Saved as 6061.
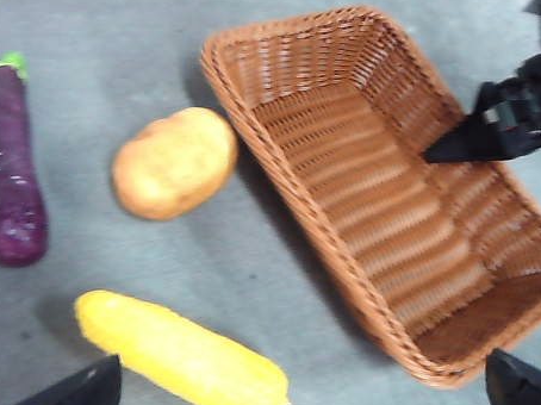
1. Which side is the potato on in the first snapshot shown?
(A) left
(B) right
(A) left
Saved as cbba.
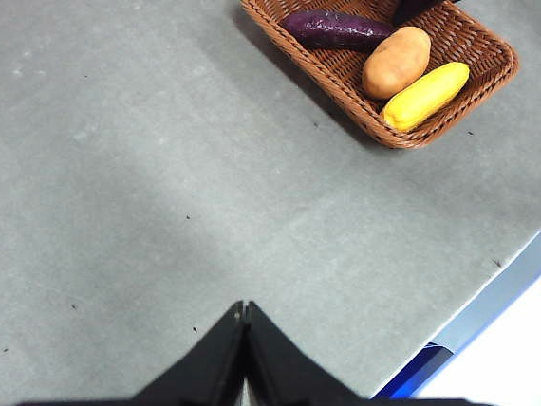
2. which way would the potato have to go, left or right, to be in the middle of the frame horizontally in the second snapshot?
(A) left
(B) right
(A) left
